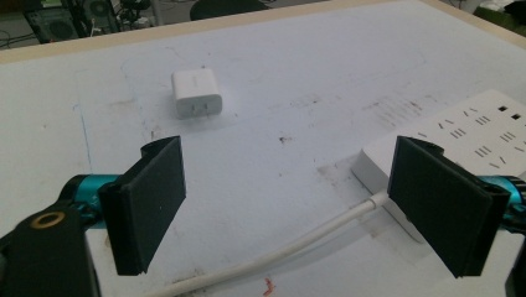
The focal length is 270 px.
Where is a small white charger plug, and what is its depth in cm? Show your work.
Location: (197, 93)
Endpoints: (176, 95), (219, 90)
Size in pixels = √((219 − 176)² + (95 − 90)²) = 43 px
Real size ≈ 4.2 cm
Distance from the camera = focal length × real size ÷ size in pixels = 270 × 4.2 ÷ 43 = 26.4 cm
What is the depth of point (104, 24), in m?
1.355
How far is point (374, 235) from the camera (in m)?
0.210
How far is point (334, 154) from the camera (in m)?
0.264
